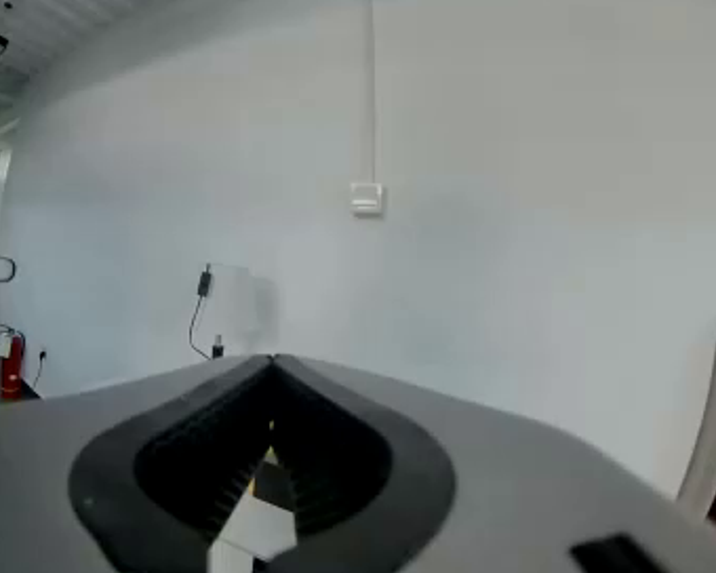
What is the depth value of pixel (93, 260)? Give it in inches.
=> The depth is 47.6 in.
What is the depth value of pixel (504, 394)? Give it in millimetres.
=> About 826 mm.
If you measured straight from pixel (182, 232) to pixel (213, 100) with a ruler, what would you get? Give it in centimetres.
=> Approximately 55.3 cm.
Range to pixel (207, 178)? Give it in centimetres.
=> Close to 101.8 cm.
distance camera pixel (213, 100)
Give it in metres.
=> Looks like 1.000 m.
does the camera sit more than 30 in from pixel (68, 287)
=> yes
